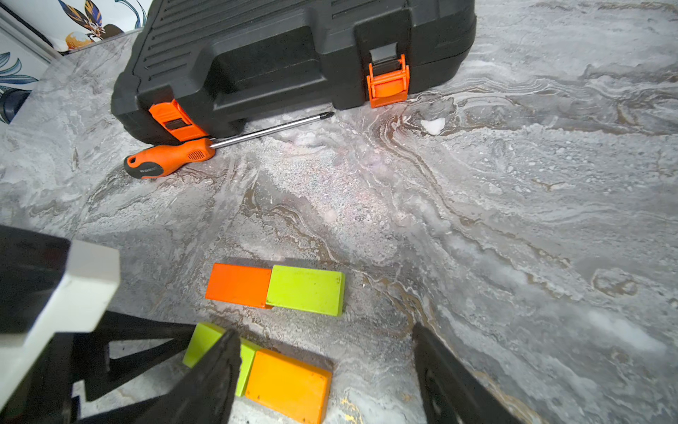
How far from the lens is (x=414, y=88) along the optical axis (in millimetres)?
230

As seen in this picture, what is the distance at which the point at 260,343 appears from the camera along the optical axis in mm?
195

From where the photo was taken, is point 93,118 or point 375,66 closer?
point 375,66

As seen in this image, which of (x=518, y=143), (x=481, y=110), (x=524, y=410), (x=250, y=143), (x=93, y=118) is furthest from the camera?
(x=93, y=118)

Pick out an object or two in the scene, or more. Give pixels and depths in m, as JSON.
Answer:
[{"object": "orange-handled screwdriver", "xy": [168, 159], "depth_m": 0.277}]

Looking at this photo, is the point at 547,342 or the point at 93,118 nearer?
the point at 547,342

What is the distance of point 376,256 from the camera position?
0.195 m

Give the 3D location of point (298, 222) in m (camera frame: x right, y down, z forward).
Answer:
(-0.029, 0.013, 0.226)

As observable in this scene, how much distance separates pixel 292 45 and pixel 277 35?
17mm

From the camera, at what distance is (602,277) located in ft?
0.502

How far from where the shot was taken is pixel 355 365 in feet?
0.561

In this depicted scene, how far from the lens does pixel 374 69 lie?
0.207m

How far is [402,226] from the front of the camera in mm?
198

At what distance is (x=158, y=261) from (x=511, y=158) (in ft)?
1.148

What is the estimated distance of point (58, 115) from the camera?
448 mm

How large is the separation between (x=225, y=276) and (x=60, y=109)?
1.788ft

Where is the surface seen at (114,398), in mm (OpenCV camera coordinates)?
(-189, 157, 209)

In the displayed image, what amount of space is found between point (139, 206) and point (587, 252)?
1.415ft
